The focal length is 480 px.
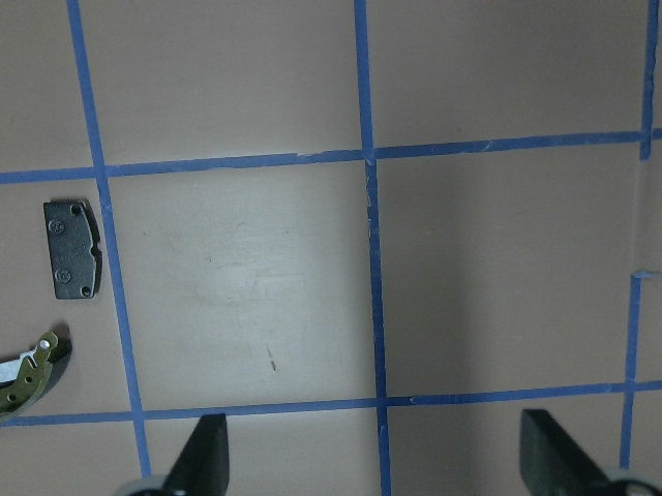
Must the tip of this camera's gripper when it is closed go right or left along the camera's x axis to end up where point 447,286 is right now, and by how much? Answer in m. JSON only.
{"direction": "right", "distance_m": 0.093}

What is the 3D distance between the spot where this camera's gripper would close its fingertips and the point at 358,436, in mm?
342

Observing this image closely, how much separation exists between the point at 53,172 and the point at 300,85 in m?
0.234

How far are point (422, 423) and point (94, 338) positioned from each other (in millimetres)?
329

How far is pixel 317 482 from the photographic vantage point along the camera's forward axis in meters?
0.488

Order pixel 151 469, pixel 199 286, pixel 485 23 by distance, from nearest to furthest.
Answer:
pixel 485 23 → pixel 199 286 → pixel 151 469

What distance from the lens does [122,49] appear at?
16.08 inches

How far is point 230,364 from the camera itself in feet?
1.521

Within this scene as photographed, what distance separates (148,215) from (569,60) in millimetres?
392

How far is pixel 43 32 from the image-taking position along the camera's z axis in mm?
406

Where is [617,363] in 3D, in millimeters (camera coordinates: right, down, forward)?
(272, 109, 460)

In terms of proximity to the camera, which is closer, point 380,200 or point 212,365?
point 380,200

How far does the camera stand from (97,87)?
0.415 m

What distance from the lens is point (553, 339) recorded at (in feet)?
1.496

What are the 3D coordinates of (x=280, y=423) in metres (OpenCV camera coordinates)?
(-0.052, 0.172, 0.475)

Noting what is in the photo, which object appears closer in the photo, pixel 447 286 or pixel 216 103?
pixel 216 103

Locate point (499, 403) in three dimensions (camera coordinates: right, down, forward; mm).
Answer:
(162, 150, 469)

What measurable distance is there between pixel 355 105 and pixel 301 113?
0.155ft

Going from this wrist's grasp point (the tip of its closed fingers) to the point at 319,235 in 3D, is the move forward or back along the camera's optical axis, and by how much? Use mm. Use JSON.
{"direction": "forward", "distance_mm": 278}

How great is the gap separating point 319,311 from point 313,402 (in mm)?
94

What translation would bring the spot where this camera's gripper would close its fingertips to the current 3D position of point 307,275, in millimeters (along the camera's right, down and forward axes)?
(-37, -34, 286)

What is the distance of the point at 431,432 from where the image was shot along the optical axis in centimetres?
47.6

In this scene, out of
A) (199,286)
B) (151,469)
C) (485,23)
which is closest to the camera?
(485,23)

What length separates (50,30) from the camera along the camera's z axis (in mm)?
406

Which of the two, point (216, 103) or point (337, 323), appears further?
point (337, 323)

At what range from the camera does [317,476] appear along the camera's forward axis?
487 millimetres

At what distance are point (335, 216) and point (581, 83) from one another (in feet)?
0.789
